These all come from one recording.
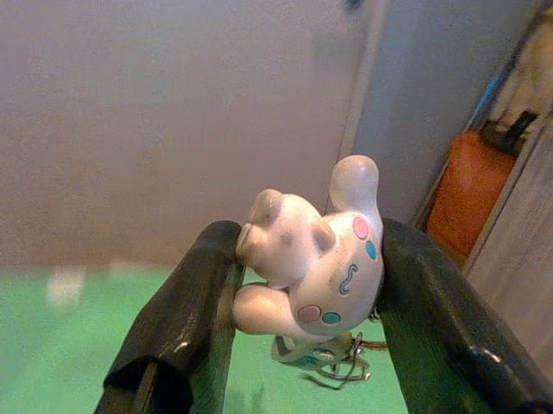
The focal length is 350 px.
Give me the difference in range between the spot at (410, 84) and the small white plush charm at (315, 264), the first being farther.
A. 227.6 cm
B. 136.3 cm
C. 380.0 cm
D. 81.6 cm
D.
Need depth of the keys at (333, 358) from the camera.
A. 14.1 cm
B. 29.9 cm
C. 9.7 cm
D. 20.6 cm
C.
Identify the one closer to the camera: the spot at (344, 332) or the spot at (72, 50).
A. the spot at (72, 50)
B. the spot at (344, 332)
B.
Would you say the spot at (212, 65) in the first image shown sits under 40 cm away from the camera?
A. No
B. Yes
A.
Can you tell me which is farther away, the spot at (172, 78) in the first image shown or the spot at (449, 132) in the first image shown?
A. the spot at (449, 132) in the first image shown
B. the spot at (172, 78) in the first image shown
A.
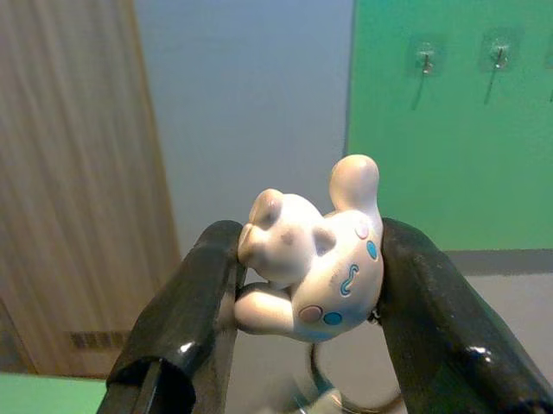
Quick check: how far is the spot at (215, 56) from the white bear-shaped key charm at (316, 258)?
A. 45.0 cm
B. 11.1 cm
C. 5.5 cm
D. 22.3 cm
A.
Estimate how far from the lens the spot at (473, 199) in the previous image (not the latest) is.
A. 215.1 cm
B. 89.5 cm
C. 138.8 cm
B.
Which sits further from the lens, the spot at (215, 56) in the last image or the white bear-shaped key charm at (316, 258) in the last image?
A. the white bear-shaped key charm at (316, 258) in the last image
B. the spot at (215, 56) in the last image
B.
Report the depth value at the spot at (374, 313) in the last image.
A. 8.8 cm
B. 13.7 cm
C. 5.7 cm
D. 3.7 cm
A.
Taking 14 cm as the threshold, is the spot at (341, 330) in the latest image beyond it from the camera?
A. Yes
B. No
B.
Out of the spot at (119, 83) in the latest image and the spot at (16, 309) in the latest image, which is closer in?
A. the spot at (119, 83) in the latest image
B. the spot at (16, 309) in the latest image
A.
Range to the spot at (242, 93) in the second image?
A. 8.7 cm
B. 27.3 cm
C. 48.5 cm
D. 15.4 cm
C.
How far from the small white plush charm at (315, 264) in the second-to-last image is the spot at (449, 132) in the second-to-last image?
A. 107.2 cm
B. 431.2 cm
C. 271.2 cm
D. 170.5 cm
A.
